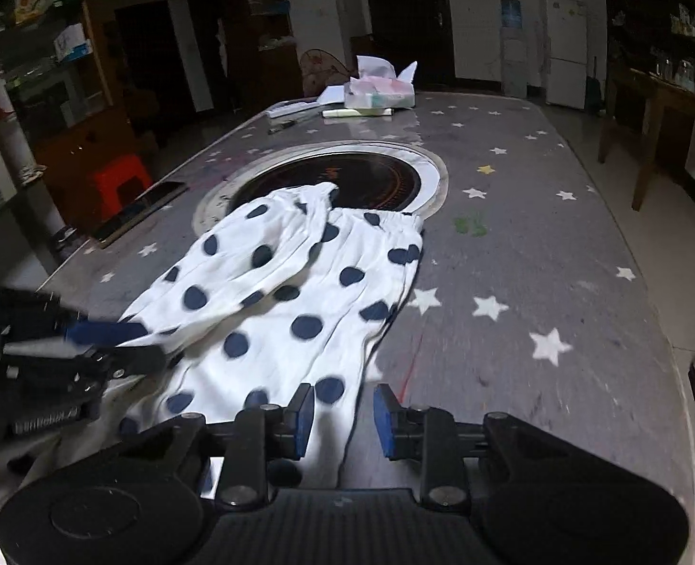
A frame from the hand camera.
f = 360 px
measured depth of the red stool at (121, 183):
62 inches
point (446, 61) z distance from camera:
150 inches
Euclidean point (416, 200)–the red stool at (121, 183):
72 inches
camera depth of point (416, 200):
14 inches
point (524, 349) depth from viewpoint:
8 inches
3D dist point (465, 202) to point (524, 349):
8 inches
